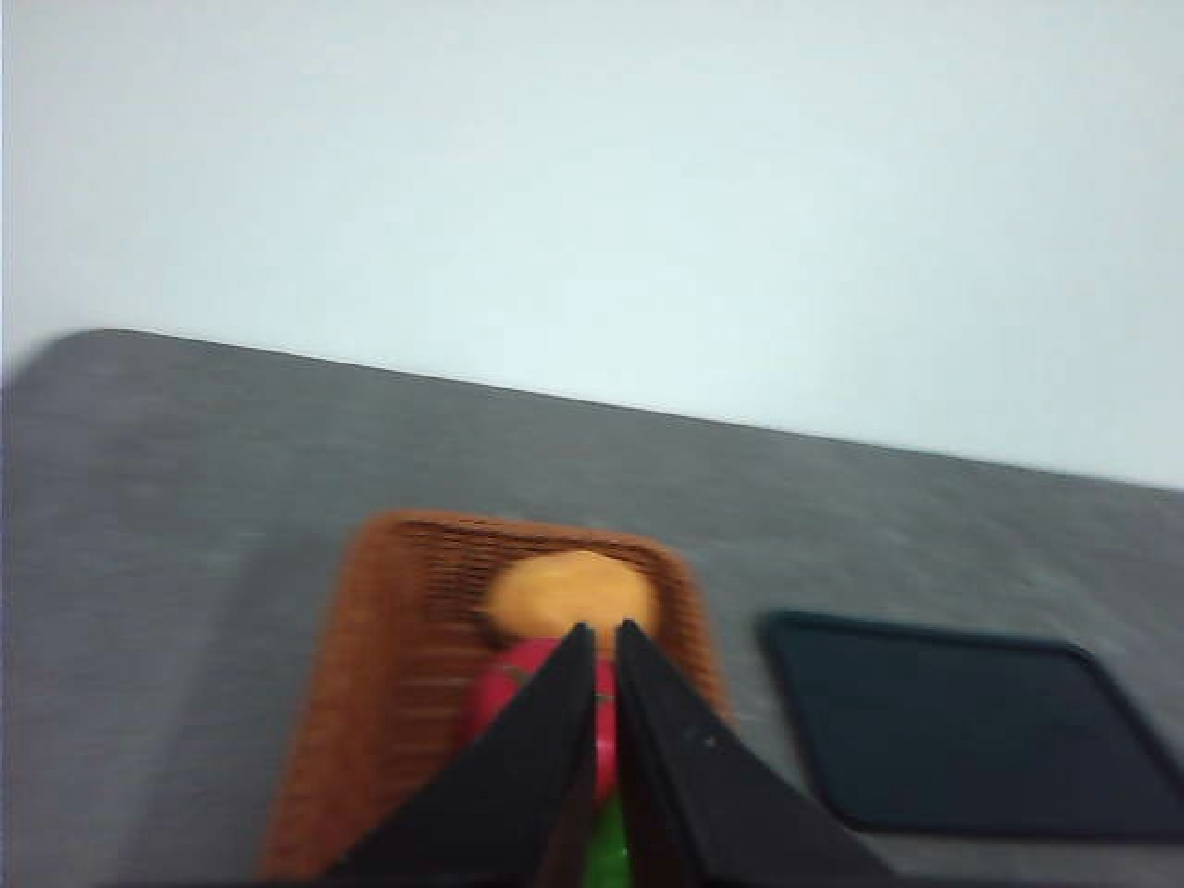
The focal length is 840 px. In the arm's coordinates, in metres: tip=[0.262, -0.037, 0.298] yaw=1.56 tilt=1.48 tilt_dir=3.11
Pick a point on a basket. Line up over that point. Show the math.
Basket: at (389, 685)
Going straight down, the gripper lands: below the image
Gap right in the image ~ -0.064 m
Gap up in the image ~ 0.238 m
Image right, in the arm's axes = (cos(yaw), sin(yaw)) = (cos(1.56), sin(1.56)) = (0.011, 1.000)
Image up, in the arm's axes = (-sin(yaw), cos(yaw)) = (-1.000, 0.011)
Move = gap right * image right + gap up * image up = -0.064 * (0.011, 1.000) + 0.238 * (-1.000, 0.011) = (-0.239, -0.061) m
New position = tip + move = (0.262, -0.037) + (-0.239, -0.061) = (0.023, -0.098) m
Length of the move = sqrt((-0.239)**2 + (-0.061)**2) = 0.247 m
Lined up before moving (within 0.02 m)? 0.247 >= 0.02, so no
